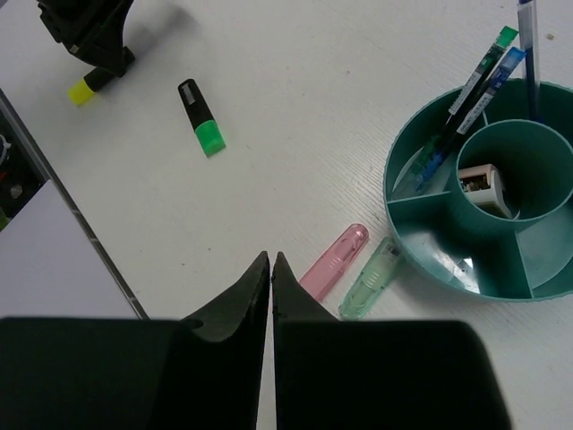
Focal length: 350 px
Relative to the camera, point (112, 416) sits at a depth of 2.9 cm.
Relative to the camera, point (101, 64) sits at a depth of 43.6 cm.
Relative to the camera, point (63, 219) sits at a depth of 44.7 cm.
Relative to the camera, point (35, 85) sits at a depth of 52.9 cm.
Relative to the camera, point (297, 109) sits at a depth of 38.5 cm.
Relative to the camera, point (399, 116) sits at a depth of 34.9 cm.
